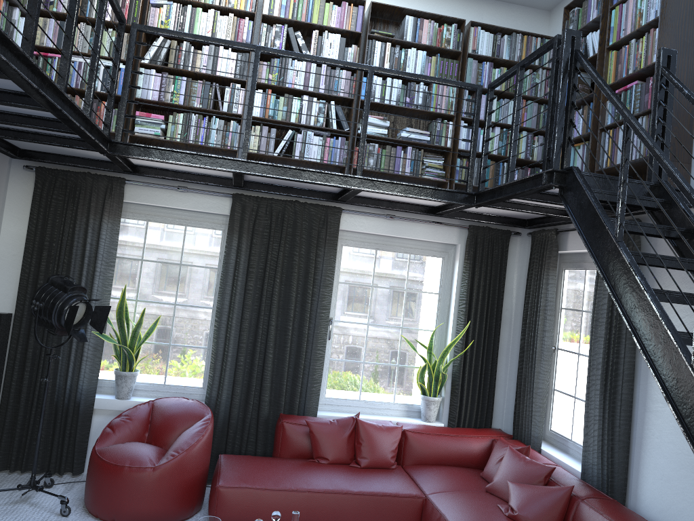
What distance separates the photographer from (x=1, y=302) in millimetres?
4754

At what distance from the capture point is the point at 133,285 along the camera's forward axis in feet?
16.6

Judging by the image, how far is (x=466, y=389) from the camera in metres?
5.30

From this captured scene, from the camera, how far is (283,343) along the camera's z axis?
501 cm

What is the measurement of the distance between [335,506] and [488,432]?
1648mm

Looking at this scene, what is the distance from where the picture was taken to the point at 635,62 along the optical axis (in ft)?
12.7

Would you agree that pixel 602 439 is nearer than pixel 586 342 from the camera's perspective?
Yes

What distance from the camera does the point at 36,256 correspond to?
471 cm

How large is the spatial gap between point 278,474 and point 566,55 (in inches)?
130

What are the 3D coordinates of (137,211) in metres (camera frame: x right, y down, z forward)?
(-1.77, -0.21, 5.09)

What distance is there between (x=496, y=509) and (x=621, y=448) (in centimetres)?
89

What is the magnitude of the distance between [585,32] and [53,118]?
3.80 metres

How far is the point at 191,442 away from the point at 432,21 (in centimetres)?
392

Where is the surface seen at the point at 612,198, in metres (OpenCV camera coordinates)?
(1.46, -0.21, 3.29)

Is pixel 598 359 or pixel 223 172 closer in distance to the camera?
pixel 598 359

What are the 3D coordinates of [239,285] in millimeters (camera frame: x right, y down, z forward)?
(-888, 404, 4967)

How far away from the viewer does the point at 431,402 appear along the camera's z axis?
5265 millimetres

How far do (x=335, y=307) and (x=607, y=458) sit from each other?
245 centimetres

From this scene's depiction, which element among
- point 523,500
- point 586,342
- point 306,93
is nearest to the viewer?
point 523,500

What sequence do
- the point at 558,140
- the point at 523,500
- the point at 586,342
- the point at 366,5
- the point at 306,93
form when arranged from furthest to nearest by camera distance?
the point at 366,5 → the point at 306,93 → the point at 586,342 → the point at 523,500 → the point at 558,140

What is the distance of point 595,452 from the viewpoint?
4.06 m

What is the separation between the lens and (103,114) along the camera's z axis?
471 cm

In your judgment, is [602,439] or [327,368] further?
[327,368]
